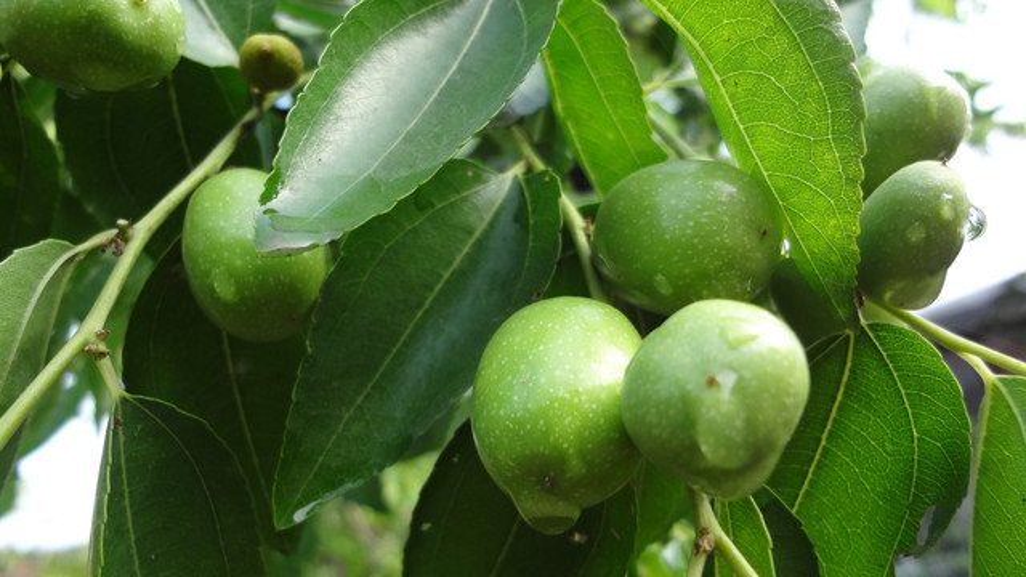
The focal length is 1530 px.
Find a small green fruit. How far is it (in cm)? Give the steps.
Location: (555, 407)
Edges: (547, 532), (563, 297)
Size in the image = √((563 - 547)² + (532 - 297)²) = 236 px
Actual size ≈ 2.9 cm
Depth = focal length · actual size / size in the image = 1530 · 2.9 / 236 = 18.8 cm
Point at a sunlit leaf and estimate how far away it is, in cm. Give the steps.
Location: (409, 324)
Edges: (274, 513), (518, 177)
Size in the image = √((518 - 274)² + (513 - 177)²) = 415 px
Actual size ≈ 6.1 cm
Depth = focal length · actual size / size in the image = 1530 · 6.1 / 415 = 22.5 cm
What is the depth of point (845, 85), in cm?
20.6
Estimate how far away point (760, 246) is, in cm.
21.0
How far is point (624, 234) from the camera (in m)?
0.215
